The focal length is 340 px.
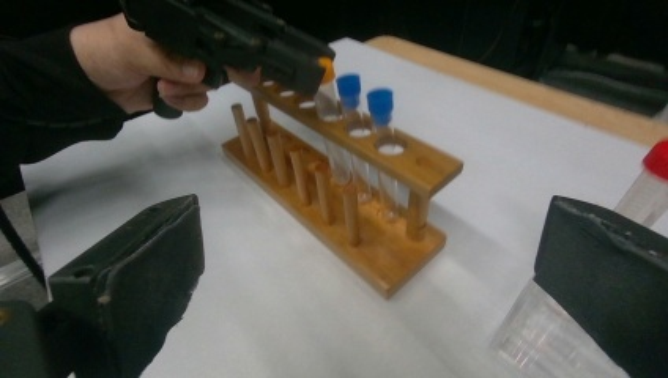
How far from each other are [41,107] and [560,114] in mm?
534

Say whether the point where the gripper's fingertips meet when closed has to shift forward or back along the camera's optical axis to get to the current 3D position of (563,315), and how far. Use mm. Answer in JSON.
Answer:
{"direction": "forward", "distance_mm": 48}

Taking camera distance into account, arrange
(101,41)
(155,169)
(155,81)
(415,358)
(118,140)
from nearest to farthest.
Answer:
(415,358) → (101,41) → (155,81) → (155,169) → (118,140)

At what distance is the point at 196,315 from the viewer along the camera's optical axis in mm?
242

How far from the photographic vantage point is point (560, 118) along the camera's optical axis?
384mm

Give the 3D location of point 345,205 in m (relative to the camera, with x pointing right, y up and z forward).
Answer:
(0.008, -0.011, 0.229)

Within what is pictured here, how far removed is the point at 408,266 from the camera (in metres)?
0.241

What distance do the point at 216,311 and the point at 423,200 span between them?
0.164m

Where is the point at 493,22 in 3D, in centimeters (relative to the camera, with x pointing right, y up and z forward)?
(63.7, 65.8, 135.1)

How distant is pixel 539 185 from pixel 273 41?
0.857ft

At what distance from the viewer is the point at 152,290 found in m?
0.067

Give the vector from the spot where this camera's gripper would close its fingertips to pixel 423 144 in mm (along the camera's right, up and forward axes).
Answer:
(51, 36, 116)

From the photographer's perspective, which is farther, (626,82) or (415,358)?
(626,82)

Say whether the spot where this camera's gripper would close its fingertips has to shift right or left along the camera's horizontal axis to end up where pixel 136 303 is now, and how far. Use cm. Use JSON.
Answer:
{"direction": "left", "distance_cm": 4.5}

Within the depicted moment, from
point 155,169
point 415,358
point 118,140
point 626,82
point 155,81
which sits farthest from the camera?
point 626,82

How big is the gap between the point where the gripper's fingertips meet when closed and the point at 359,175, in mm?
176

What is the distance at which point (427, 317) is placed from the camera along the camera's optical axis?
0.752 ft

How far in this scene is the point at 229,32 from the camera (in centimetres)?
20.2

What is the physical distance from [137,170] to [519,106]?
0.445 metres

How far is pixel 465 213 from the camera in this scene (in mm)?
294

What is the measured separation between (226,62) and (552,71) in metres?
1.980

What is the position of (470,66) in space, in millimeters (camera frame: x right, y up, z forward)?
(215, 192, 537)

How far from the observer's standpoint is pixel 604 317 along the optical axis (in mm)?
69

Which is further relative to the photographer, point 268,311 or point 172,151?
point 172,151

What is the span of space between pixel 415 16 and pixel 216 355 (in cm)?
156.5

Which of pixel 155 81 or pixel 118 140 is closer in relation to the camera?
pixel 155 81

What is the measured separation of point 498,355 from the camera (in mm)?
208
